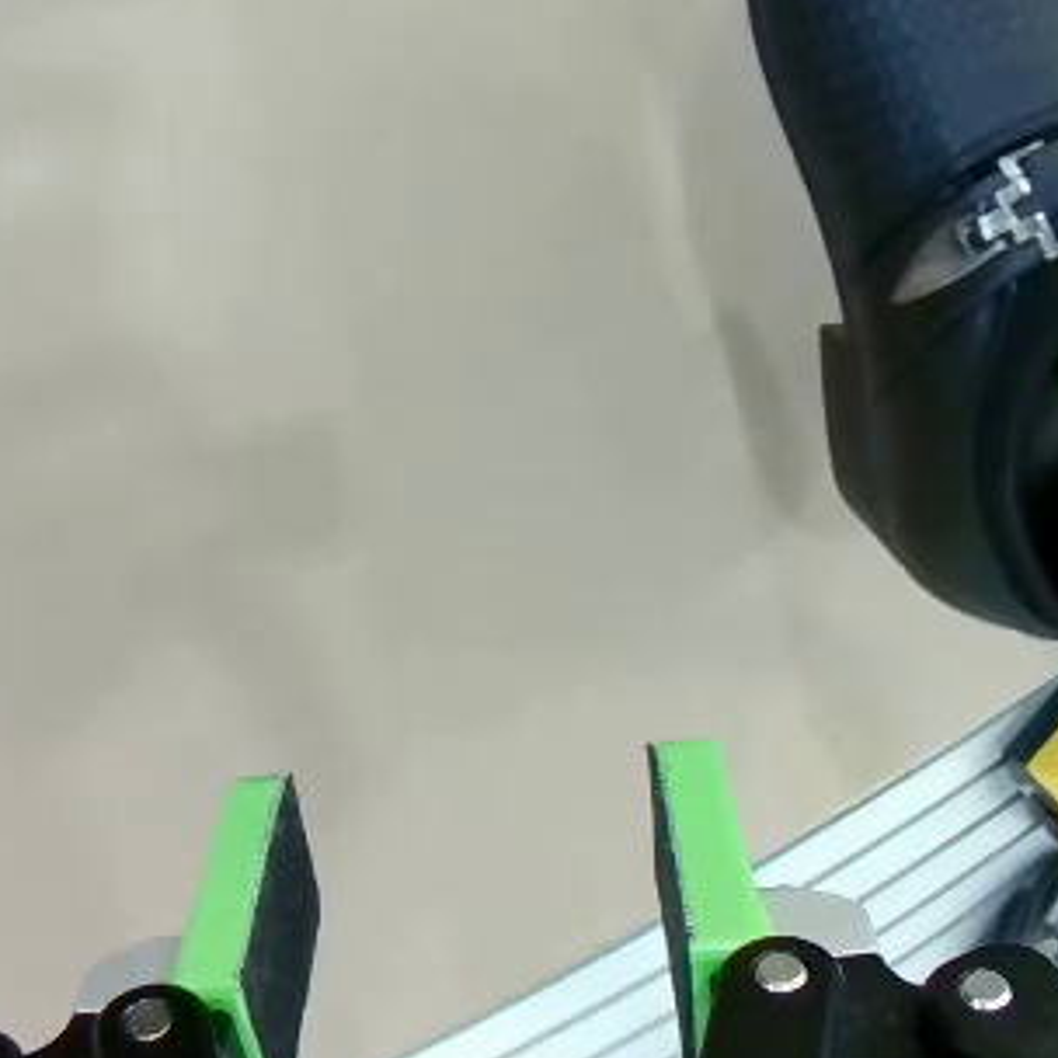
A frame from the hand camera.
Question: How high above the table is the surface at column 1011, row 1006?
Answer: 25.4 cm

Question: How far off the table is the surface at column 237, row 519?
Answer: 0.0 cm

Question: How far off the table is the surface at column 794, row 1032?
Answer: 24.8 cm

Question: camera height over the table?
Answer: 30.9 cm

